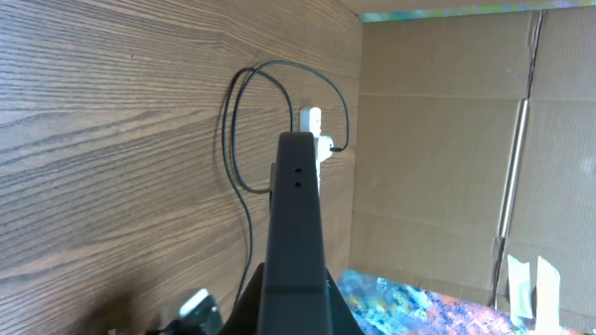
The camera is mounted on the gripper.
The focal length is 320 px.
For this image, is the point at x=58, y=145 less than 61cm away from the camera?
a: No b: Yes

b

The point at x=181, y=144 is how far from the camera?
a: 17cm b: 39cm c: 26cm

b

Please give distance of the point at x=434, y=204 from the point at x=551, y=170.
a: 30cm b: 65cm c: 14cm

a

What distance is the point at x=473, y=48 from the camera at?
a: 85cm b: 155cm

a

For this image, determine the depth of the point at x=28, y=313.
a: 55cm b: 26cm c: 113cm

b

Depth of the point at x=29, y=234 from the viewer?
a: 13cm b: 26cm c: 7cm d: 4cm

b

From this vantage point, how far off is the point at x=434, y=204?
a: 172cm b: 53cm c: 30cm d: 96cm

d

At what distance from the camera does the point at x=551, y=170 appear?
a: 82cm b: 182cm c: 55cm d: 122cm

a

